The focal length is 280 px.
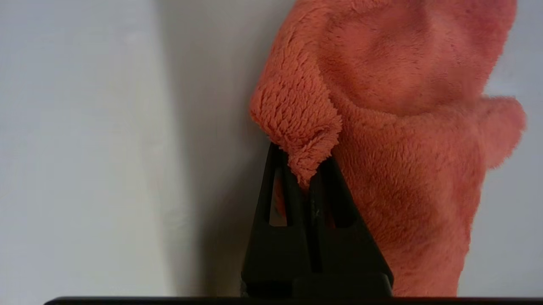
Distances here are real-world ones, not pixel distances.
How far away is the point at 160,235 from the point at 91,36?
4.53 inches

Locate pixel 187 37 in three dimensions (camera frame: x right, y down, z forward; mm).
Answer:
(-42, -59, 136)

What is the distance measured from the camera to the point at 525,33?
150 millimetres

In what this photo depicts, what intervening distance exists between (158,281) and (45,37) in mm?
153

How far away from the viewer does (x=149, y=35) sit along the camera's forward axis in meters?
0.141

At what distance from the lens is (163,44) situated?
13.9 centimetres

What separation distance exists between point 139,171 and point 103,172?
0.057ft

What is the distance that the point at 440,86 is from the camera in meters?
0.142

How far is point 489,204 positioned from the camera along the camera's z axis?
0.502 ft

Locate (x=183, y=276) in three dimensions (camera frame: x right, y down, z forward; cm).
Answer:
(-4.9, 6.7, 15.1)

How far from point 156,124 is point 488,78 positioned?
0.595ft

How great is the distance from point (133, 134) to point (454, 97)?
6.54 inches

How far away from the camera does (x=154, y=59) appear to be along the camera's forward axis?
0.460ft

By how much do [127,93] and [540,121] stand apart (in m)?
0.225

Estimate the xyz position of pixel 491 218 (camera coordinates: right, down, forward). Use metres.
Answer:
(0.123, 0.035, 0.152)

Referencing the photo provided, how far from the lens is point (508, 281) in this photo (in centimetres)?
15.0

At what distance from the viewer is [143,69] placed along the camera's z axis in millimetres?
142

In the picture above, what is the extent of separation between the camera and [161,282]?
0.514 feet
